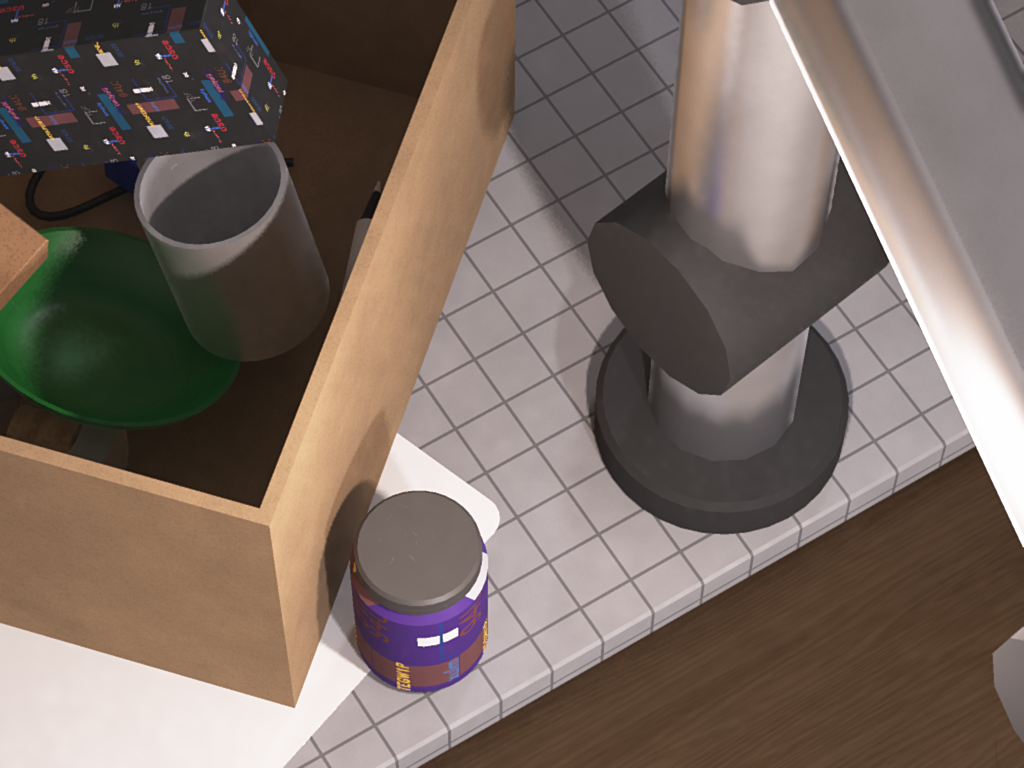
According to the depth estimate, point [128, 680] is 1.70 m from the camera.
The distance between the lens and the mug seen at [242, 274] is 1.66 m.
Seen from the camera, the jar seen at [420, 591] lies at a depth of 1.61 m.
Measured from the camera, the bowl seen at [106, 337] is 1.75 m away.
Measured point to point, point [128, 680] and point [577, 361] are 0.31 m apart.
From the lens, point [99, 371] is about 1.73 m away.
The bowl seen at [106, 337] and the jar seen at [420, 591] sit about 0.26 m from each other.
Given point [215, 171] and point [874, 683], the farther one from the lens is point [874, 683].
